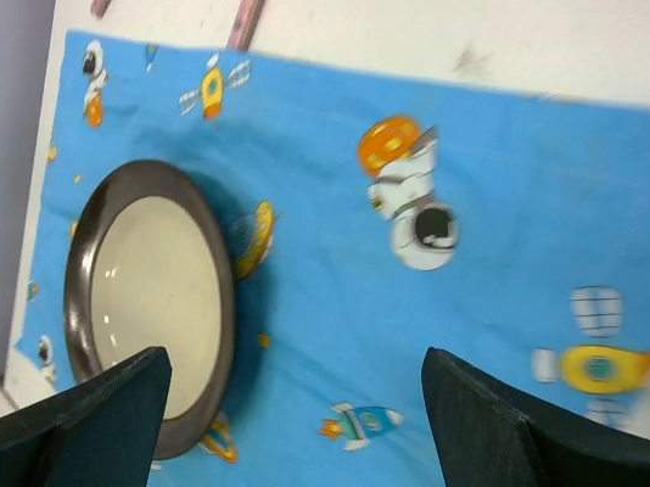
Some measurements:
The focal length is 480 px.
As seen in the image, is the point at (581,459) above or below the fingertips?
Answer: Below.
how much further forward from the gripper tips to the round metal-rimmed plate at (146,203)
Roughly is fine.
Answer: 8 inches.
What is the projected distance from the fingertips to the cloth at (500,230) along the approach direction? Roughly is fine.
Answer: 3 inches.
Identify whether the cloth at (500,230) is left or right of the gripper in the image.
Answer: Right.
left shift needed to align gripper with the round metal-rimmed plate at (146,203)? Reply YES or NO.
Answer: YES.
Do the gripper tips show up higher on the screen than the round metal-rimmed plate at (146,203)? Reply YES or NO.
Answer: NO.
